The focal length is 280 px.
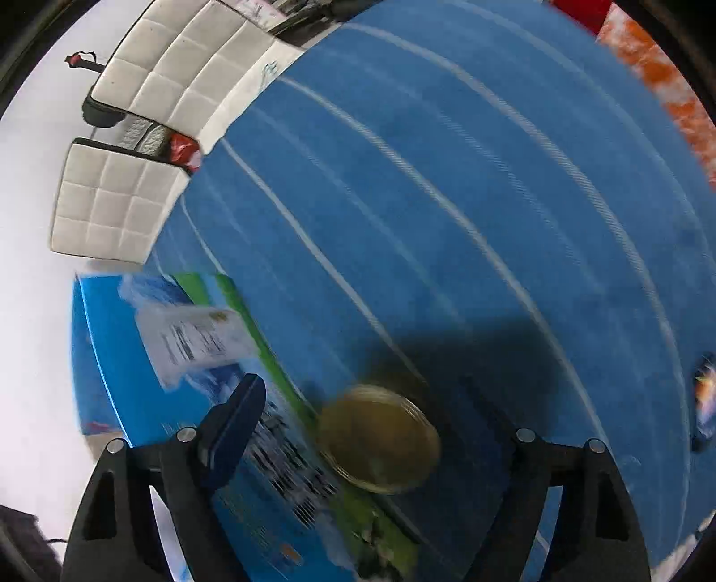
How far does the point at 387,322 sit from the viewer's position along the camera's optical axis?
0.15m

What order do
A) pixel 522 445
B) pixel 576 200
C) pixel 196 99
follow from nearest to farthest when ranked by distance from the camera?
pixel 522 445 → pixel 576 200 → pixel 196 99

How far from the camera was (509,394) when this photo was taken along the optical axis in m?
0.13

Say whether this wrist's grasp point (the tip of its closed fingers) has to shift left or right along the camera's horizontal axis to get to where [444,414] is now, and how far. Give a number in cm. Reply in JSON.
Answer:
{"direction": "right", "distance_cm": 5.0}

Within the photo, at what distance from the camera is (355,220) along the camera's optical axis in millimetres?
153

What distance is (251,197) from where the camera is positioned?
0.18 m

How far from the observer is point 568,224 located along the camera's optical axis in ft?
0.35

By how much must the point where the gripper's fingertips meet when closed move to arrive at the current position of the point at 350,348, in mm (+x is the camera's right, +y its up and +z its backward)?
(-4, 10, -33)

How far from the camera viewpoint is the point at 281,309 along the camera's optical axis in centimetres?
17.8

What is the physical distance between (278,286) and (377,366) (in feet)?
0.27

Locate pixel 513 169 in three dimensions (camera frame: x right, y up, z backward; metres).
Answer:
(0.085, 0.072, -0.116)

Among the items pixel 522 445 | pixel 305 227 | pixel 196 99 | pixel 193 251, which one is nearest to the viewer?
pixel 522 445

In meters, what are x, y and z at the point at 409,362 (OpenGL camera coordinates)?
(0.030, -0.033, -0.149)

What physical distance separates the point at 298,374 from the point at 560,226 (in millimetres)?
183

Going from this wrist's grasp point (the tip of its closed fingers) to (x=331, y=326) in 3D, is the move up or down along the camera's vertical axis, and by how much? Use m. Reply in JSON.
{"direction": "up", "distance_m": 0.023}

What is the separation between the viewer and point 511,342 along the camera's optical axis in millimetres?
127

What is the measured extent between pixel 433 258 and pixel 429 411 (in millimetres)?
87

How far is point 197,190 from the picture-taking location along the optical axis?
0.21 m

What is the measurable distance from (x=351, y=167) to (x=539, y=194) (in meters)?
0.11

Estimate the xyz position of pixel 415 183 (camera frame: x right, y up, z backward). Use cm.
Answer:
(3.3, 6.6, -13.8)

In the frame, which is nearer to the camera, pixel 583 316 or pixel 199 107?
pixel 583 316

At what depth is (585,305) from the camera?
0.354 ft

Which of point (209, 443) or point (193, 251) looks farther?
point (193, 251)

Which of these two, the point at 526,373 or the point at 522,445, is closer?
the point at 522,445

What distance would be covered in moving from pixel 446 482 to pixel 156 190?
993 millimetres

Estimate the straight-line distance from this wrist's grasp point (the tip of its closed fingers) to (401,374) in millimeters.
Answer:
34

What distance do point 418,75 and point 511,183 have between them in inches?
3.67
